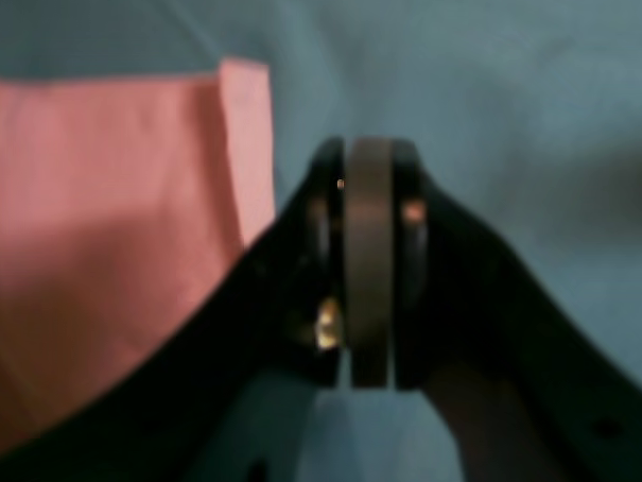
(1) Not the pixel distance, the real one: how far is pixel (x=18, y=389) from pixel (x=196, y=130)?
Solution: My estimate is 141 mm.
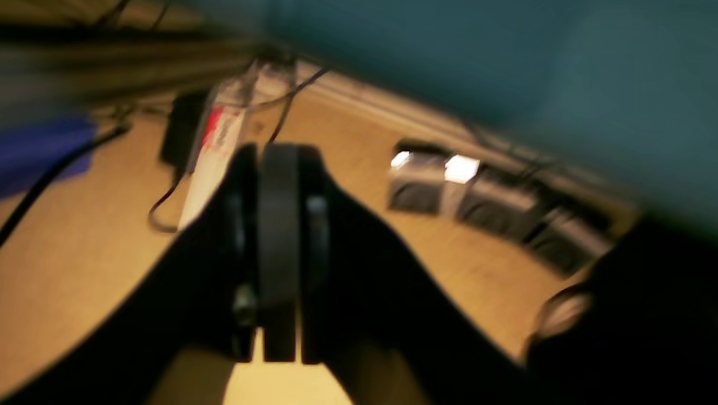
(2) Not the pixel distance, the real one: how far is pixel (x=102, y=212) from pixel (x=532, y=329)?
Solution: My estimate is 907 mm.
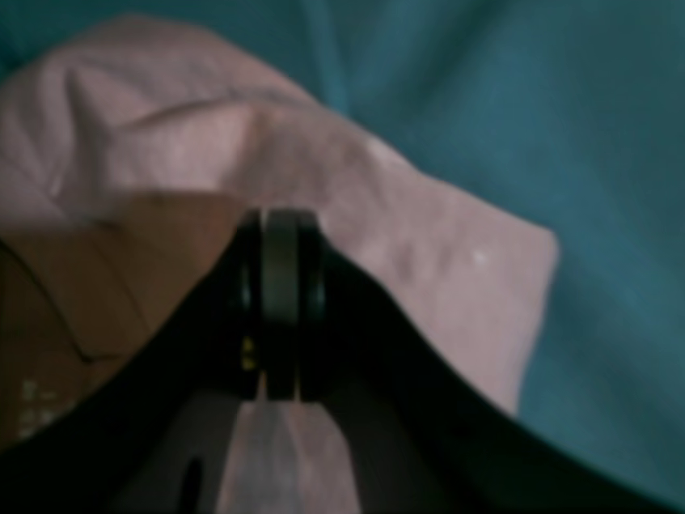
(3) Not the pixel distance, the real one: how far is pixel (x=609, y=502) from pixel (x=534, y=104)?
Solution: My estimate is 154 mm.
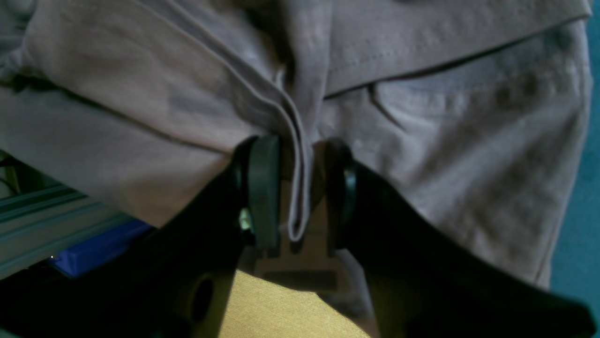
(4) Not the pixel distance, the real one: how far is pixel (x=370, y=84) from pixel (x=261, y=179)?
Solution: My estimate is 49 mm.
